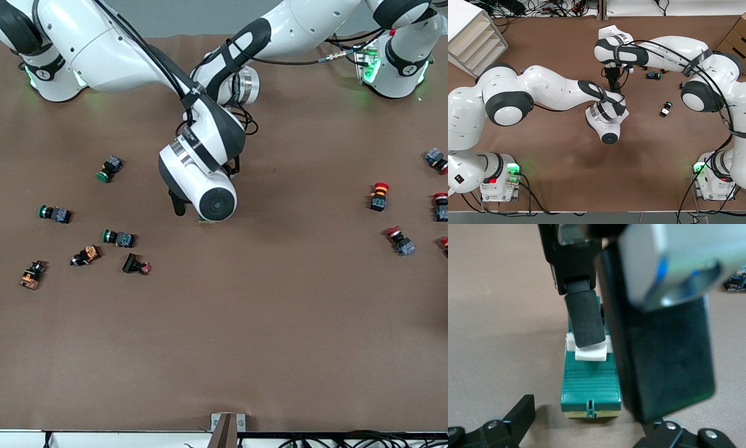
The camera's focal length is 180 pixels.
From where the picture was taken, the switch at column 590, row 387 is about 13.2cm away.
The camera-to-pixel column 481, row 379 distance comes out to 17.1cm.
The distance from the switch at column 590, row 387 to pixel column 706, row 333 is 8.7cm.
